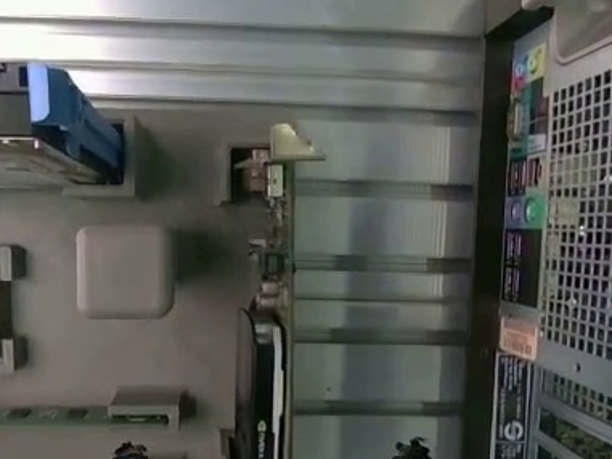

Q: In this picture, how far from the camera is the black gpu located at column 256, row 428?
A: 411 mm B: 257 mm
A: B
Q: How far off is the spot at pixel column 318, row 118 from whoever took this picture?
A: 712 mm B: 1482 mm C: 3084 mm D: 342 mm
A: D
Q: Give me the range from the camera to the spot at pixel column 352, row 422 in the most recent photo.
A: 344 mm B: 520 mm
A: A
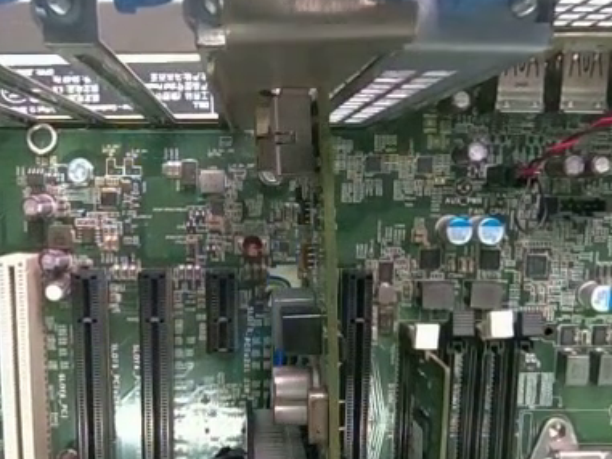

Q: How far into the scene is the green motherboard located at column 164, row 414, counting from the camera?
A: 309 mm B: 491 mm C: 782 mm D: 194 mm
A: D
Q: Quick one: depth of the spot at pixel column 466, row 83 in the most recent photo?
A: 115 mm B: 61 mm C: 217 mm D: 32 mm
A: A
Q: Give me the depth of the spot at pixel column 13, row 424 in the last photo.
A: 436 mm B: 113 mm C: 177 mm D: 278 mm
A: C
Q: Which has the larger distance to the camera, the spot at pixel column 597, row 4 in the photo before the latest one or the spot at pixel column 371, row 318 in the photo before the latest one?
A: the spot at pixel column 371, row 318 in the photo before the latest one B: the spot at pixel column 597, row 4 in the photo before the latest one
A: A
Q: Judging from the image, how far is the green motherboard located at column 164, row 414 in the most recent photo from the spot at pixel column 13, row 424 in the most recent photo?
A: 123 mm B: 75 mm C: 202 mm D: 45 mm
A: D
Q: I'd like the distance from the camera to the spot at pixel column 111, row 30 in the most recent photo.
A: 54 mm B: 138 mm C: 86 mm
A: C
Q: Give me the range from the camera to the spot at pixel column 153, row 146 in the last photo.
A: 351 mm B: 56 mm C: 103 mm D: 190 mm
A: D
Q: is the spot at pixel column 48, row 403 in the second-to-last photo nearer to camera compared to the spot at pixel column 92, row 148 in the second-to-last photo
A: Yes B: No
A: B
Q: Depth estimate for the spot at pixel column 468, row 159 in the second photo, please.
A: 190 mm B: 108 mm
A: A
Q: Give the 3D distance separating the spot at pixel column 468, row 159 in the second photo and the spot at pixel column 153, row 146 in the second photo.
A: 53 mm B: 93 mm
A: B
